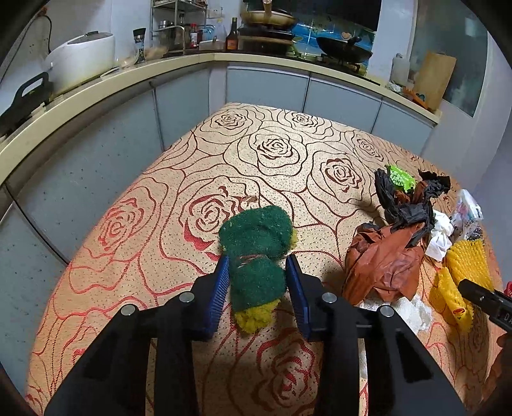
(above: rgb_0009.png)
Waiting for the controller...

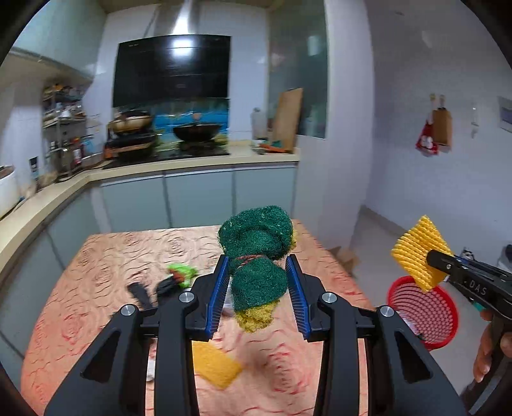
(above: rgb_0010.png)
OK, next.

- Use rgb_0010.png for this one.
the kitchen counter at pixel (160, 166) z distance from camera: 86 cm.
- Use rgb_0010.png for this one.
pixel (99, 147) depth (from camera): 101 cm.
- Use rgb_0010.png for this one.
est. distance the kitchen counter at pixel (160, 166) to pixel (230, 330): 85 cm.
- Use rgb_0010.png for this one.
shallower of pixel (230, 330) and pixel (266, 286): Pixel (266, 286).
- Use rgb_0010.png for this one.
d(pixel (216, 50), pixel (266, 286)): 154 cm.
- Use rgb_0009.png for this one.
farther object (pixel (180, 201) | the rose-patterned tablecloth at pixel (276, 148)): The rose-patterned tablecloth at pixel (276, 148).
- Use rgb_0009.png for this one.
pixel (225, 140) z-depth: 27 cm.
